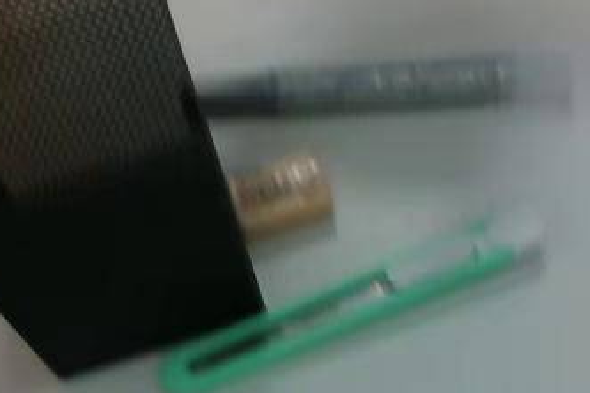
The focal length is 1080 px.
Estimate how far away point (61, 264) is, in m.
0.300
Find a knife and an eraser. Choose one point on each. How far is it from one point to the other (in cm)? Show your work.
Knife: pixel (355, 307), depth: about 35.4 cm
Eraser: pixel (279, 192), depth: about 36.4 cm
Offset in the image plane: about 4.7 cm
Depth offset = 36.4 - 35.4 = 1.0 cm
Distance = sqrt(offset in the image plane^2 + depth offset^2) = sqrt(4.7^2 + 1.0^2) = 4.8 cm
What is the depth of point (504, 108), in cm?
37.5
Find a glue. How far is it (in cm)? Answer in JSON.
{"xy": [388, 85], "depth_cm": 38.3}
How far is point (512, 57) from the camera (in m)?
0.385
